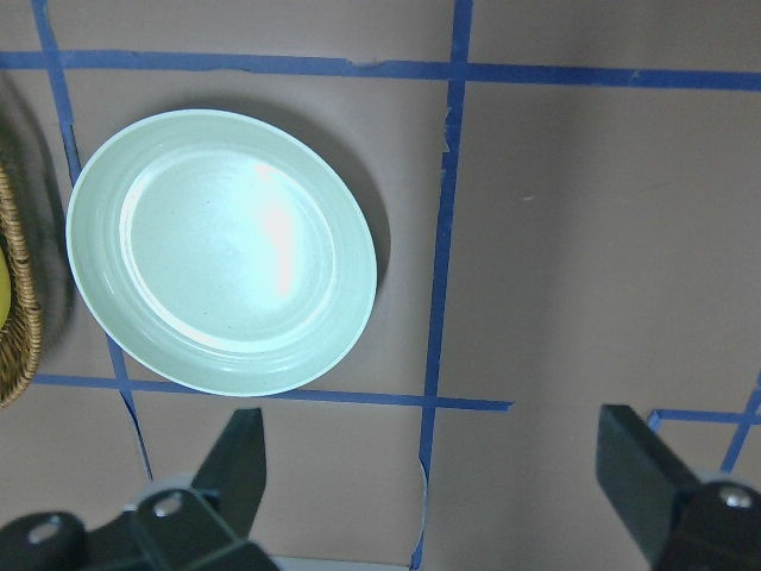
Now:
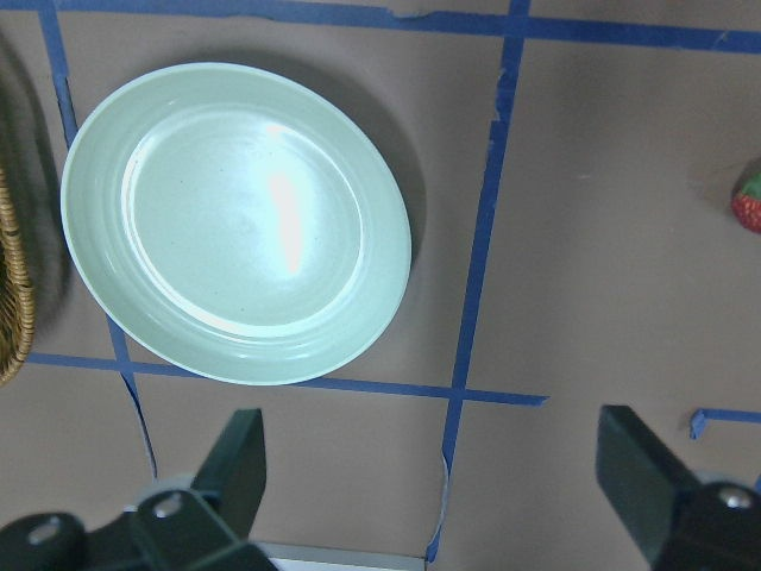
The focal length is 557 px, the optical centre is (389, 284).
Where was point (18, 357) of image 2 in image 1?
[26, 375]
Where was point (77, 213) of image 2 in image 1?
[81, 243]
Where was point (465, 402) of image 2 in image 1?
[437, 410]
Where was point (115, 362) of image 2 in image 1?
[115, 380]
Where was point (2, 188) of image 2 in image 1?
[14, 222]
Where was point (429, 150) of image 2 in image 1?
[390, 179]
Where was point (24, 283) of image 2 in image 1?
[32, 306]
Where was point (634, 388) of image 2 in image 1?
[592, 392]
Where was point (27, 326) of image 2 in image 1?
[35, 346]
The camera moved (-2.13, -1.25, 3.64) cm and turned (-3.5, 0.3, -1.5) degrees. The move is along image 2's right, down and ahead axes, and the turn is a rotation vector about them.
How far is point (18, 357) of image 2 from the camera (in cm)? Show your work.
Same point in image 1: (26, 375)
Lens distortion: small
With the camera's turn undone = (26, 375) rotated by (3.5, -0.3, 1.5) degrees = (23, 331)
Shift in y = 331 - 357 = -26 px
Pixels from centre = 331 - 284 = 47 px
Depth = (focal length · move down - pixels from centre · move ahead) / shift = (557 · (-1.25) - 47 · 3.64) / (-26) = (-696.25 - 171.08) / (-26) = -867.33 / (-26) = 33.4 cm
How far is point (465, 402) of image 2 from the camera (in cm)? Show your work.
Same point in image 1: (437, 410)
Lens distortion: small
With the camera's turn undone = (437, 410) rotated by (3.5, -0.3, 1.5) degrees = (431, 376)
Shift in x = 431 - 465 = -34 px
Pixels from centre = 431 - 389 = 42 px
Depth = (focal length · move right - pixels from centre · move ahead) / shift = (557 · (-2.13) - 42 · 3.64) / (-34) = (-1186.41 - 152.88) / (-34) = -1339.29 / (-34) = 39.4 cm
